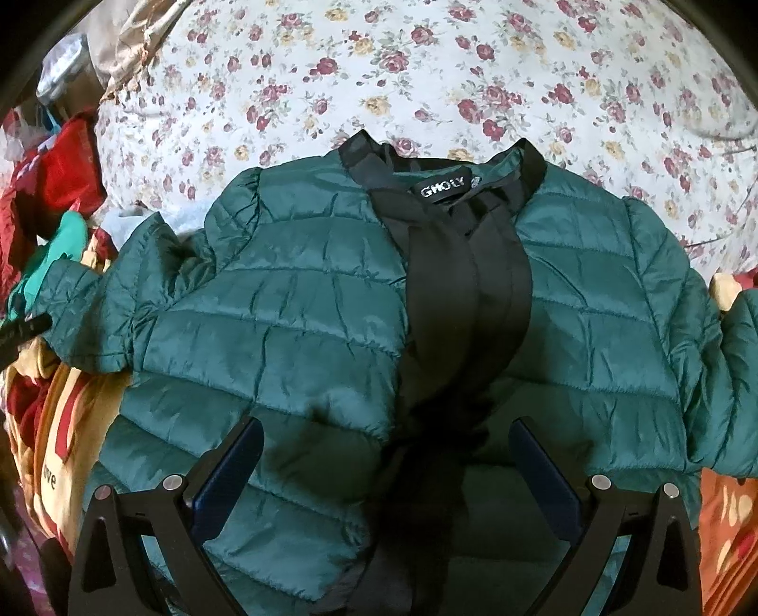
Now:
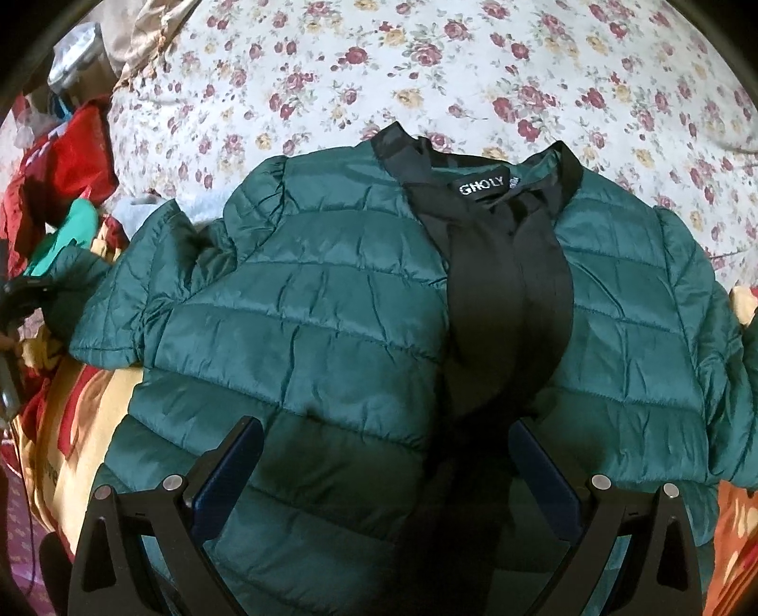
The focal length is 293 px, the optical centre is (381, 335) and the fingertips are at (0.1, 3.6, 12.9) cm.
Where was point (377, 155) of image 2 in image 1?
[343, 163]
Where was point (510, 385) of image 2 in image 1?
[460, 376]
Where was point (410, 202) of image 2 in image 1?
[374, 206]
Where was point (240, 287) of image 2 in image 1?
[218, 294]
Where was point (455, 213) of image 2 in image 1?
[414, 216]
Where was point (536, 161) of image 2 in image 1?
[500, 160]
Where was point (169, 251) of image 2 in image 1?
[154, 262]
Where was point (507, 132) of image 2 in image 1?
[472, 133]
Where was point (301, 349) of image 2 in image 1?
[271, 348]
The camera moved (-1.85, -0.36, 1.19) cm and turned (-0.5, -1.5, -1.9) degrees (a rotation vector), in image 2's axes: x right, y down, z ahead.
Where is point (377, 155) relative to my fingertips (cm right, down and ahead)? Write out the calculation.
Same point in image 1: (343, 163)
Lens distortion: too large to triangulate
Depth by eye ≈ 20.4 cm
Right of the camera ≈ -0.4 cm
Down from the camera ≈ -14.6 cm
Offset = (right, down, depth) - fingertips = (-0.4, -14.6, 20.4) - (0.1, 3.6, 12.9) = (-0.5, -18.2, 7.5) cm
If I closed now, would that point be between the fingertips? no
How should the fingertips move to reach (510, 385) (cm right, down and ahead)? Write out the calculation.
Same point in image 1: (460, 376)
Lens distortion: too large to triangulate
Depth by eye ≈ 13.4 cm
Right of the camera ≈ 6.4 cm
Down from the camera ≈ 2.5 cm
Offset = (right, down, depth) - fingertips = (6.4, 2.5, 13.4) - (0.1, 3.6, 12.9) = (6.3, -1.1, 0.5) cm
If I closed now, would that point be between the fingertips? no
